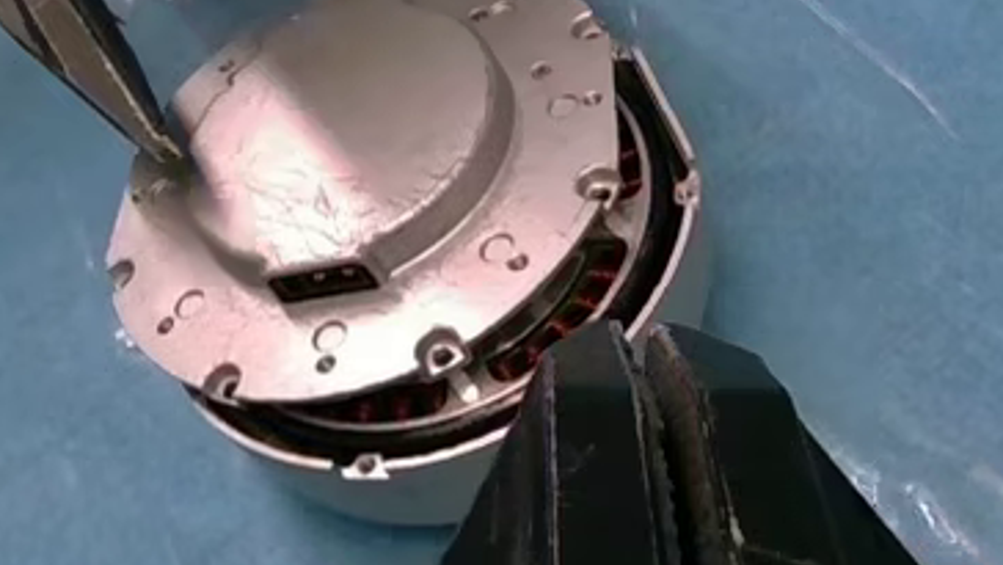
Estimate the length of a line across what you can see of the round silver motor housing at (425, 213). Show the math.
Physical size ≈ 8.8 cm
Edge pixels: (197, 402), (627, 47)
Size in the image = √((627 - 197)² + (402 - 47)²) = 558 px
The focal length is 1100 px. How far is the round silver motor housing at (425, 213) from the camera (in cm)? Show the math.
Distance from the camera = focal length × physical size / size in the image = 1100 × 8.8 / 558 = 17.3 cm
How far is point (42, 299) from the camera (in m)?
0.234
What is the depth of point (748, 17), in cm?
22.2
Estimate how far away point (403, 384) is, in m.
0.159
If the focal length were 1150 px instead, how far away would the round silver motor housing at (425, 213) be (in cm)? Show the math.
Distance from the camera = focal length × physical size / size in the image = 1150 × 8.8 / 558 = 18.1 cm
